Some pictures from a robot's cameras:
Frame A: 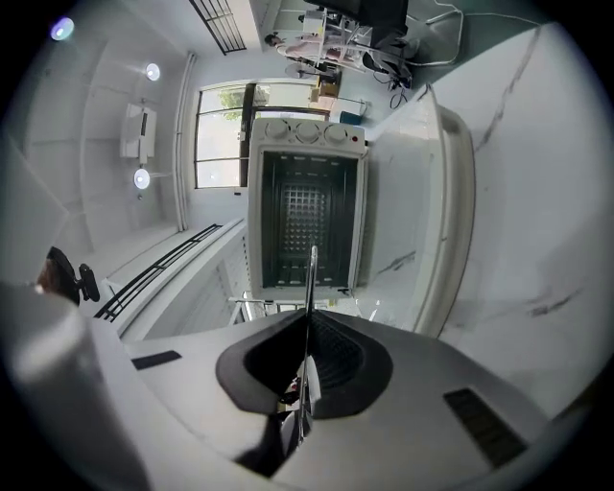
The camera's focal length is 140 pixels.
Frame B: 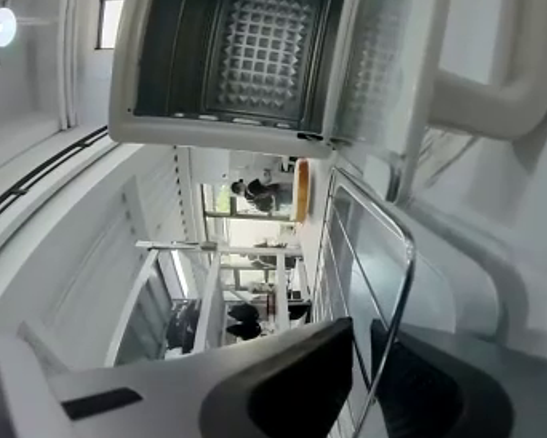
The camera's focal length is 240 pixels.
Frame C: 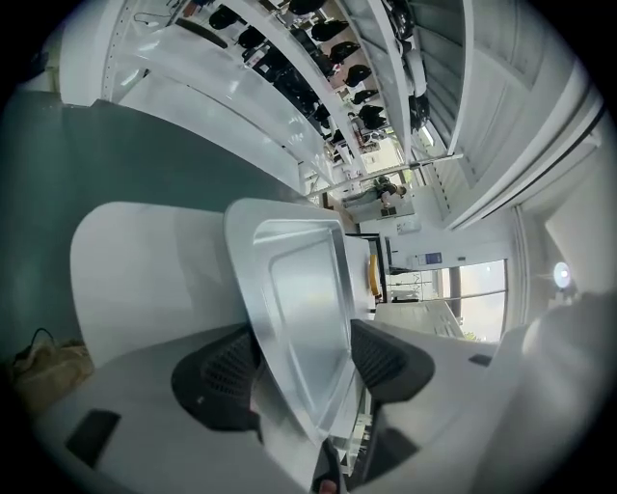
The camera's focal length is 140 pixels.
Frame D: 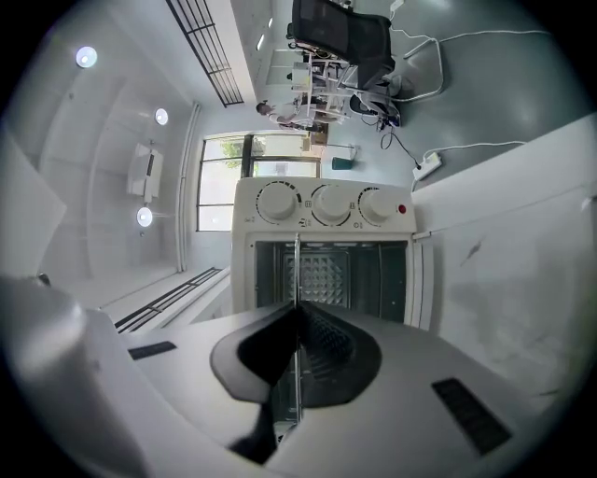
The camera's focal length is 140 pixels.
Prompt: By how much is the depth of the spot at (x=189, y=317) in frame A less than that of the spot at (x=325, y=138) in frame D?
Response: 1.64 metres

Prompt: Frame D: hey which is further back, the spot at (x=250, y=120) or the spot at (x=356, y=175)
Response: The spot at (x=250, y=120)

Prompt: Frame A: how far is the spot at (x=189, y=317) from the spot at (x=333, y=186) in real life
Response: About 3.02 metres

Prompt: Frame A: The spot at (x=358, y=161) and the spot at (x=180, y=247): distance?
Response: About 4.14 metres

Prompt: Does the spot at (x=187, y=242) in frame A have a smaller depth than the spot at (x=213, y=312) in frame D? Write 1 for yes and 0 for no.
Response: 0

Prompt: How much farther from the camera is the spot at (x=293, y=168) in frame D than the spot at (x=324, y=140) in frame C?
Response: 2.87 metres

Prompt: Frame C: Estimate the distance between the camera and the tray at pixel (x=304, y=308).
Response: About 0.17 metres

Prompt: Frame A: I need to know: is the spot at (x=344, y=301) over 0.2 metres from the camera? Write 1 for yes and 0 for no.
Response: 1

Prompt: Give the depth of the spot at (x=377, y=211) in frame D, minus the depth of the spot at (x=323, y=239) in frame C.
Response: -0.08 metres

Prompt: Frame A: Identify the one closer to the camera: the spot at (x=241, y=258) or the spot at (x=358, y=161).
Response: The spot at (x=358, y=161)

